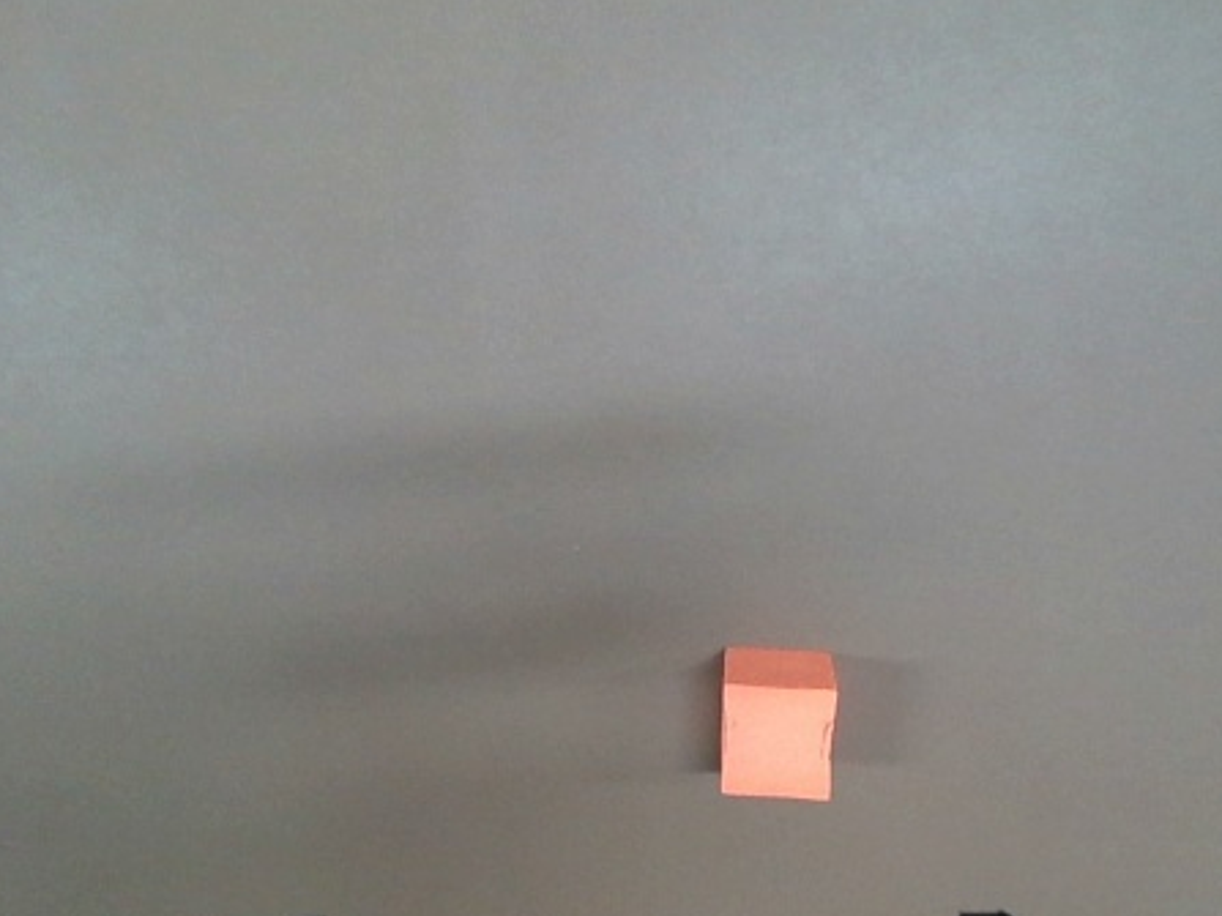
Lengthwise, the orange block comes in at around 8 cm.
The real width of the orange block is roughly 6 cm.
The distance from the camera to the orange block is 56 cm.
